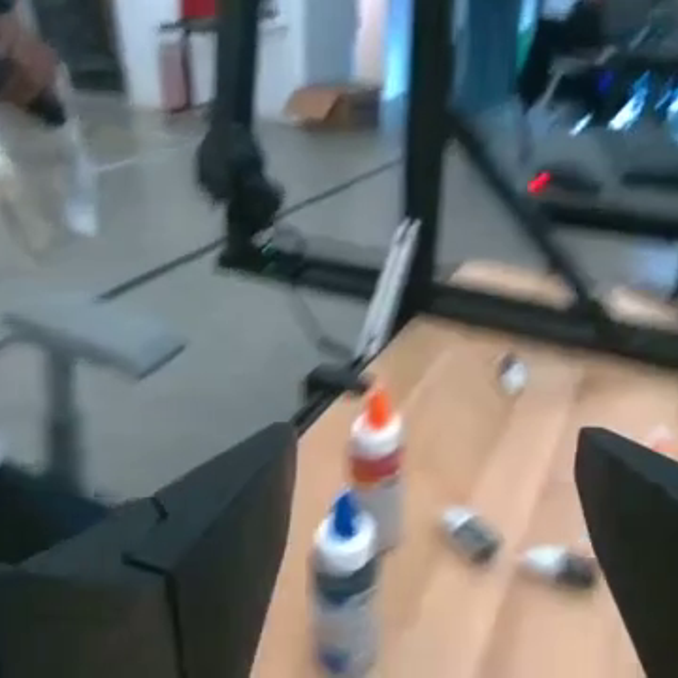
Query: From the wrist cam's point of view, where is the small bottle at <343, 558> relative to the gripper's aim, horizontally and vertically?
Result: left: 3.3 cm, then down: 14.3 cm
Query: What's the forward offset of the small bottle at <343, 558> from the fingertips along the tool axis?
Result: 14.0 cm
